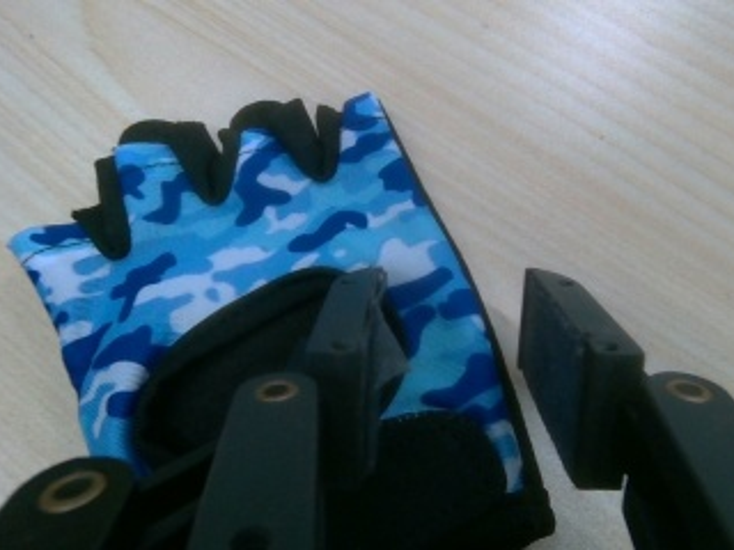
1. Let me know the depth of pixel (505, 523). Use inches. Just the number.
3.3
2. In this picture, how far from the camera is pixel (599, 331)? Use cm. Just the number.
7.2
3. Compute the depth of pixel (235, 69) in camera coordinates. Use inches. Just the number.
5.9
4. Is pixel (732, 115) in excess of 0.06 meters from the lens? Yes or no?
yes
